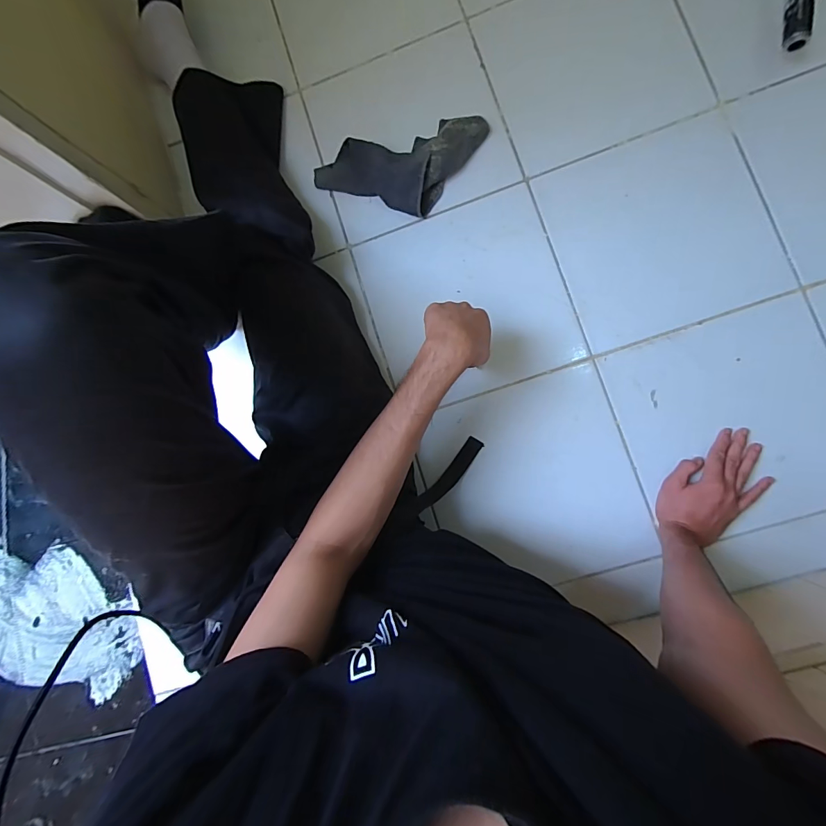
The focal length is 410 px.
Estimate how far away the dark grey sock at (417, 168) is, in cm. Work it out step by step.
Edges: (314, 169), (488, 135)
True size ≈ 28.6 cm
Size in the image = √((488 - 314)² + (169 - 135)²) = 177 px
Distance = focal length · true size / size in the image = 410 · 28.6 / 177 = 66.2 cm
